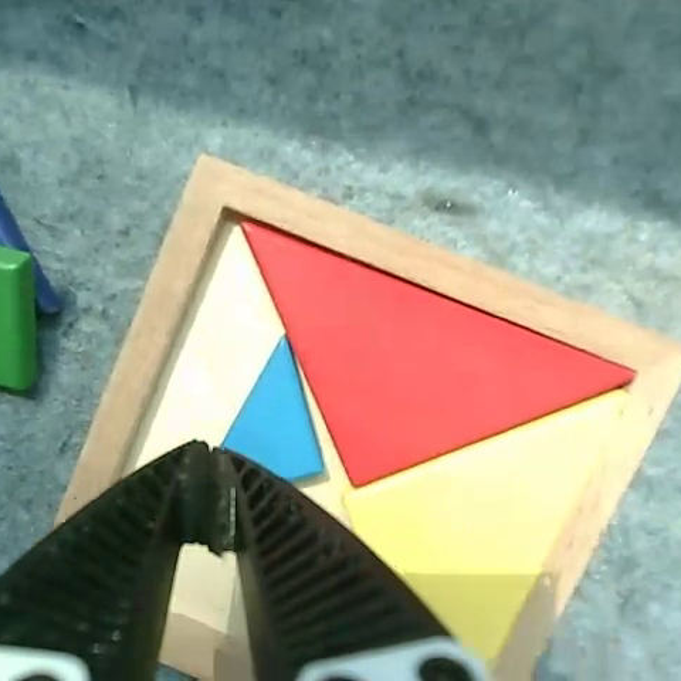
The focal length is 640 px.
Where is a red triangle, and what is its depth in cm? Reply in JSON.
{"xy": [416, 375], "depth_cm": 14.7}
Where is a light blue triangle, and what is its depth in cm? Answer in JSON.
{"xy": [271, 432], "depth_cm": 15.2}
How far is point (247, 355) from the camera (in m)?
0.157
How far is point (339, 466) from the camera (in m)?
0.154
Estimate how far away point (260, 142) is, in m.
0.155
